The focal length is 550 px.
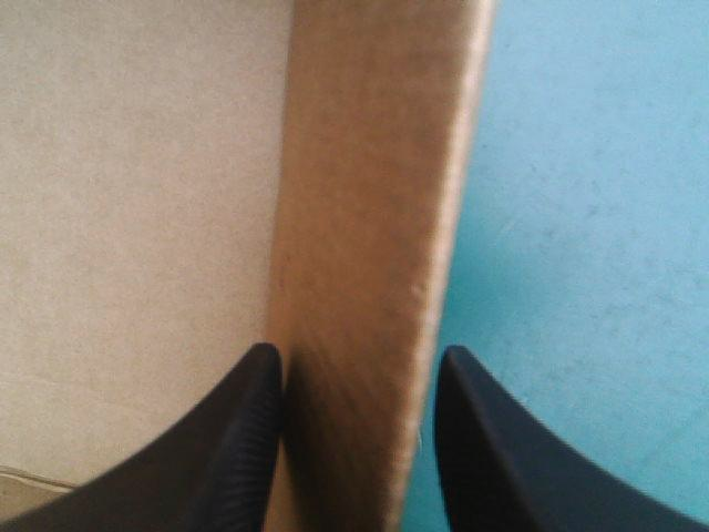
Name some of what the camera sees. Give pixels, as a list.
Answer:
- wall [366, 222]

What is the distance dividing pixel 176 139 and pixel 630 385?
15.9 cm

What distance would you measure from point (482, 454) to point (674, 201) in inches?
4.42

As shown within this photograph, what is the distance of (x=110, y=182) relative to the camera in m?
0.176

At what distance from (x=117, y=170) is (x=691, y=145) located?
0.171 m

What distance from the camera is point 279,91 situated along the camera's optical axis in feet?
0.537

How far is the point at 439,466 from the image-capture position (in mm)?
114

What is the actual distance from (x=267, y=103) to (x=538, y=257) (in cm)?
9.4

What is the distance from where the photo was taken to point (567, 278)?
0.165 meters

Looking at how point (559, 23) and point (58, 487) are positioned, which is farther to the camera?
point (58, 487)

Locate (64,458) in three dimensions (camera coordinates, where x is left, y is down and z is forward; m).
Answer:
(0.101, 0.076, 0.193)

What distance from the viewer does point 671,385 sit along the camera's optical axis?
16.7 centimetres

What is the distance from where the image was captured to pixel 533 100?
159mm

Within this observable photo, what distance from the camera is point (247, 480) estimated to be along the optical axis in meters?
0.090

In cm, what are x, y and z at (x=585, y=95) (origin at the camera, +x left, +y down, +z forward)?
(-6.6, -4.1, 15.7)

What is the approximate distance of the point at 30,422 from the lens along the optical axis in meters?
0.192
